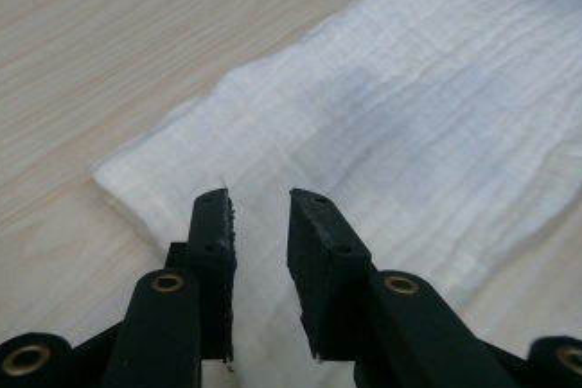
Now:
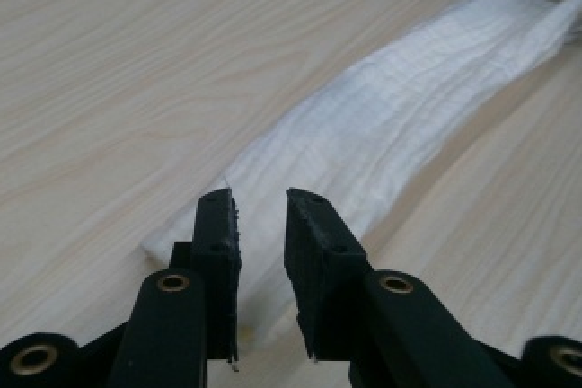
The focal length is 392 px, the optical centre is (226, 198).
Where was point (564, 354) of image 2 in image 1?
on the gripper
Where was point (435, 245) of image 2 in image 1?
[552, 254]
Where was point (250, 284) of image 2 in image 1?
hidden
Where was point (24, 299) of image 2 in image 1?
[82, 300]
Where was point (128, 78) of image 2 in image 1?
[185, 54]
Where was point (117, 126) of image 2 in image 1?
[174, 110]
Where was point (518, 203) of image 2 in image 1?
out of view
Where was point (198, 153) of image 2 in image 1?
[263, 140]
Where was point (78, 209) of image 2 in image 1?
[135, 203]
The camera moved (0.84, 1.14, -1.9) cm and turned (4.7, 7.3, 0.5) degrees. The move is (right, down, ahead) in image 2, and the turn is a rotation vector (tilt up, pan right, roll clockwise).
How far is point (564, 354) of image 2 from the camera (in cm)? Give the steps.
Match in image 1: it moves with the camera, so can't triangulate
Estimated depth ≈ 5.9 cm
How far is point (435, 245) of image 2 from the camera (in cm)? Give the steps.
Match in image 1: (552, 254)
Lens distortion: small
Without the rotation = (552, 254) rotated by (-4.7, -7.3, -0.5) degrees = (480, 278)
Parallax in x = 480 - 435 = 45 px
Pixels from centre = 480 - 226 = 254 px
Depth = (focal length · move right - pixels from centre · move ahead) / parallax = (392 · 0.84 - 254 · (-1.9)) / 45 = (329.28 - (-482.6)) / 45 = 811.88 / 45 = 18.0 cm
